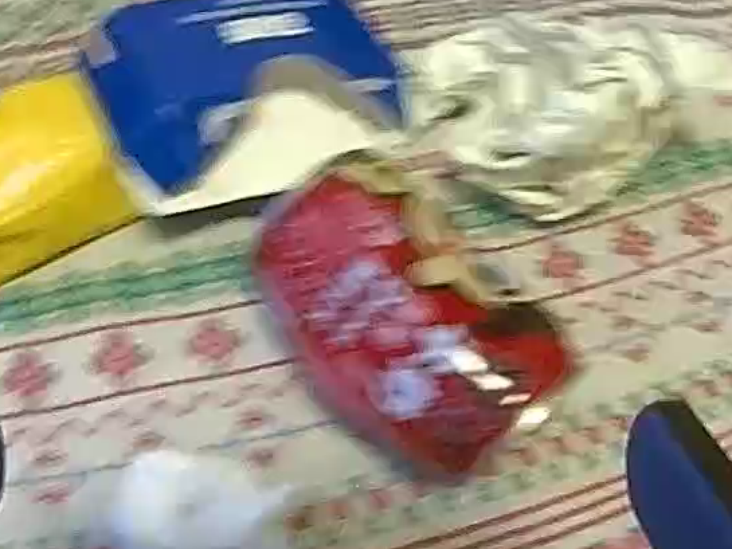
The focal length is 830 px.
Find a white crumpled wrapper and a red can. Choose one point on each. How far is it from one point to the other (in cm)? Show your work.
White crumpled wrapper: pixel (564, 110), depth ≈ 23.4 cm
Red can: pixel (410, 338), depth ≈ 19.2 cm
Gap in the image plane ≈ 7.7 cm
Depth gap = 23.4 − 19.2 = 4.2 cm
Distance = √(gap in the image plane² + depth gap²) = √(7.7² + 4.2²) = 8.8 cm
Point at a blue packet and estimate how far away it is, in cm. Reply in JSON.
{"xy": [235, 77], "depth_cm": 24.8}
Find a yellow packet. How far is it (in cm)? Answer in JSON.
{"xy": [0, 191], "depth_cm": 23.5}
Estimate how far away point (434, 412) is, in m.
0.188
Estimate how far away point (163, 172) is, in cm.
23.7
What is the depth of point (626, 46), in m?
0.248
